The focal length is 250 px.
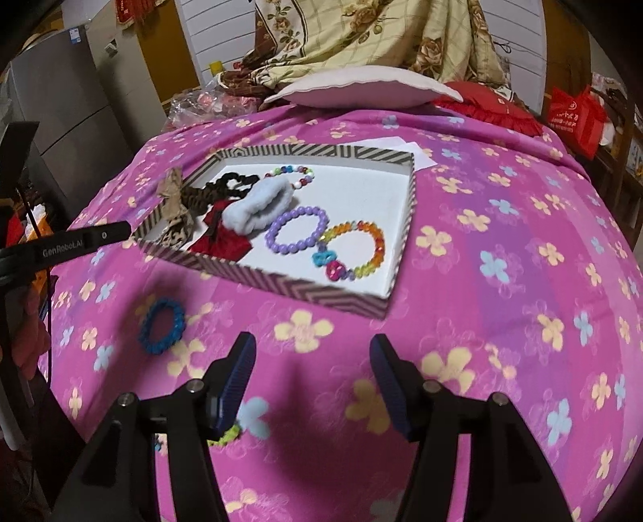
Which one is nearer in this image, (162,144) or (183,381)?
(183,381)

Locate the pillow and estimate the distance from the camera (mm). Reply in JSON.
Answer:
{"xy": [362, 86], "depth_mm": 395}

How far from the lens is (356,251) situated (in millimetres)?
235

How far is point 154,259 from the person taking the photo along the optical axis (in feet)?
0.941

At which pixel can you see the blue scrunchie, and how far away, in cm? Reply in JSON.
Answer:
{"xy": [162, 326], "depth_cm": 21.8}

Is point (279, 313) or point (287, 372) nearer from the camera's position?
point (287, 372)

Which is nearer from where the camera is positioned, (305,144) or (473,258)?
(473,258)

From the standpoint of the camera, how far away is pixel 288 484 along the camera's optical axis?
12.2cm

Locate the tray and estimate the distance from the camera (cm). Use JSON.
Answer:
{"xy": [314, 295], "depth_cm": 19.2}

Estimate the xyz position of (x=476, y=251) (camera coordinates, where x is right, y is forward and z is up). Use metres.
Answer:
(0.172, 0.212, 0.024)

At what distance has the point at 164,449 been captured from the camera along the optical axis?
139 mm

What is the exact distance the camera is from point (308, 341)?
18.9cm

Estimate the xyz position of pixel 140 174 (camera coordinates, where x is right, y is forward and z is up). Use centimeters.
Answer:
(-49.6, 54.6, 29.3)

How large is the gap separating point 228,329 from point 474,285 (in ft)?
0.750

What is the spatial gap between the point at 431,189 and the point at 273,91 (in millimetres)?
804

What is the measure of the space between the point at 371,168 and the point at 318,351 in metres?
0.259

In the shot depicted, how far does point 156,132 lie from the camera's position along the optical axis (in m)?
1.272

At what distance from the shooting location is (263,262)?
24.5 cm

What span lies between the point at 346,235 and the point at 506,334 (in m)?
0.185

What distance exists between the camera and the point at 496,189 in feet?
0.881
